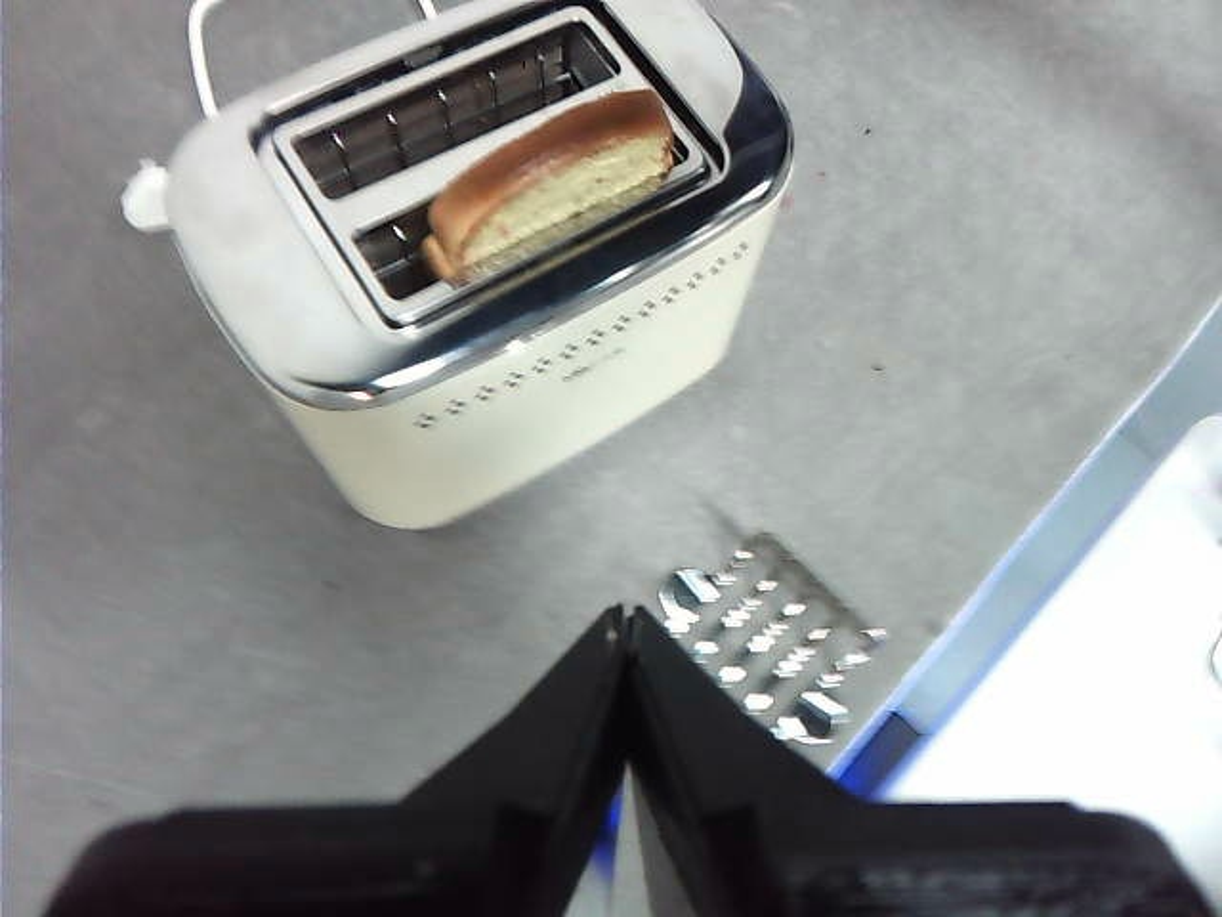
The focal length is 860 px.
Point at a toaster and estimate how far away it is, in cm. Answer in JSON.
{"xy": [434, 392], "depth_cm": 32.8}
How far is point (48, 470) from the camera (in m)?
0.477
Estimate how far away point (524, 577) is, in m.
0.475
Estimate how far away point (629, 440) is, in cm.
50.9
